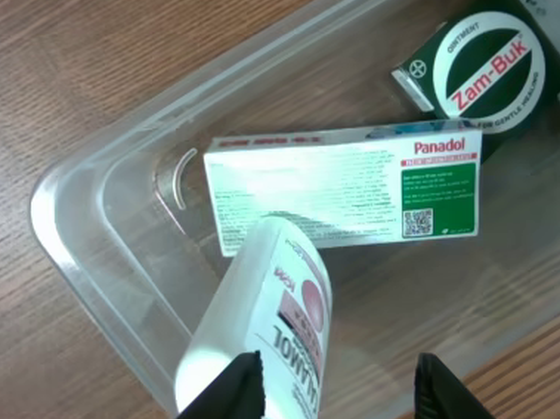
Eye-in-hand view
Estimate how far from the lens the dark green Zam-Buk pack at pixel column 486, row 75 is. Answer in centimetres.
Roughly 20.8 centimetres.
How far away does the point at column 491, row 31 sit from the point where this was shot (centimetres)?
Its depth is about 20.5 centimetres.
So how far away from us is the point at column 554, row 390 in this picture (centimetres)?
It's about 28.1 centimetres away.
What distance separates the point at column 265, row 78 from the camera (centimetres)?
It's about 24.0 centimetres away.
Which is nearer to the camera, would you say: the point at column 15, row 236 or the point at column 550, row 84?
Looks like the point at column 550, row 84.
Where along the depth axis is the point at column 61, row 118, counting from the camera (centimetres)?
The depth is 24.0 centimetres.
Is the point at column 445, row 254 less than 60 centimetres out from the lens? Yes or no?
Yes.
